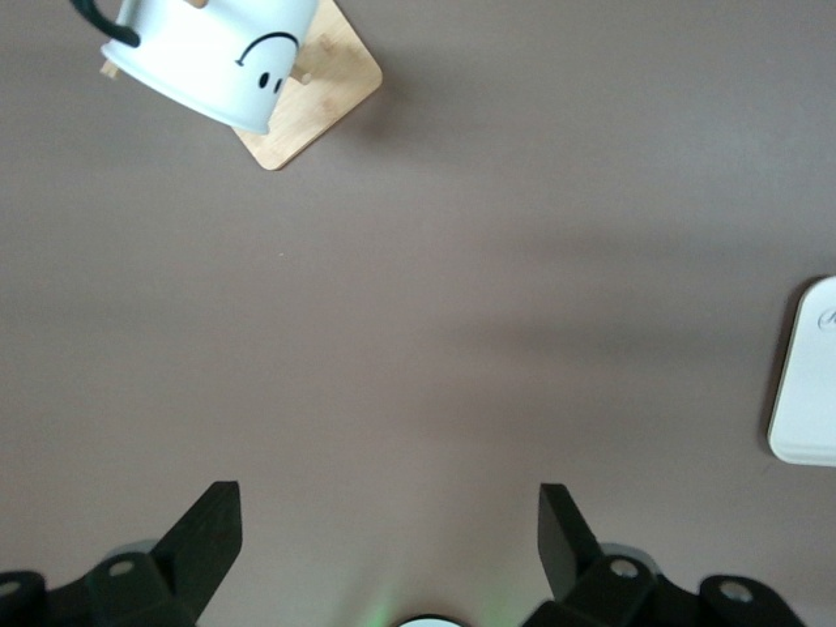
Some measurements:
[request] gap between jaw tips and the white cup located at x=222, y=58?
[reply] About 23.9 centimetres.
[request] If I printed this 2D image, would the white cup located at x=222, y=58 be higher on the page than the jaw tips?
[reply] Yes.
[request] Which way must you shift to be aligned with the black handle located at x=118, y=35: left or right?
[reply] Left.
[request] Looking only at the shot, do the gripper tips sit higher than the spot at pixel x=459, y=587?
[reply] Yes.
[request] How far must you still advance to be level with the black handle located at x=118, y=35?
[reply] About 10.0 centimetres.
